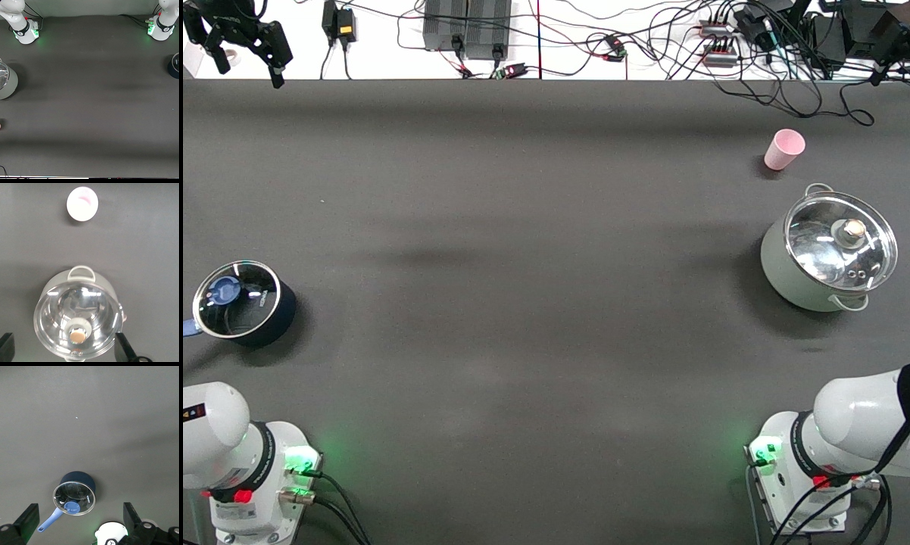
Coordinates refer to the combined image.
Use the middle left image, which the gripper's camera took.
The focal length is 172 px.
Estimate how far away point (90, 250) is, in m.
0.534
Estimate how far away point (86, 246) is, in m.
0.531
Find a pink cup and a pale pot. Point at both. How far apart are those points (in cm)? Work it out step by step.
Pink cup: at (82, 204), depth ~ 48.4 cm
Pale pot: at (57, 279), depth ~ 47.6 cm
Difference across the image ~ 22.5 cm
Depth difference = 48.4 - 47.6 = 0.8 cm
Distance = sqrt(difference across the image**2 + depth difference**2) = sqrt(22.5**2 + 0.8**2) = 22.5 cm
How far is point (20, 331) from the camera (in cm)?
63.2
